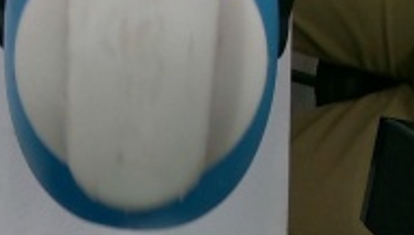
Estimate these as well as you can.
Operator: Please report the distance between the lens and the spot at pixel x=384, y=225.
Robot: Depth: 10.8 cm.
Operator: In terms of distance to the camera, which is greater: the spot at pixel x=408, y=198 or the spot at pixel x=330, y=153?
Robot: The spot at pixel x=330, y=153, by depth.
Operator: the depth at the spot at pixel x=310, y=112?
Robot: Around 56.5 cm.
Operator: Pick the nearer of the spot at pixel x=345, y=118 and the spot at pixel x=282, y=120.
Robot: the spot at pixel x=282, y=120
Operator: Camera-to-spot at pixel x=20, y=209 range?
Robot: The camera is 33.6 cm from the spot at pixel x=20, y=209.
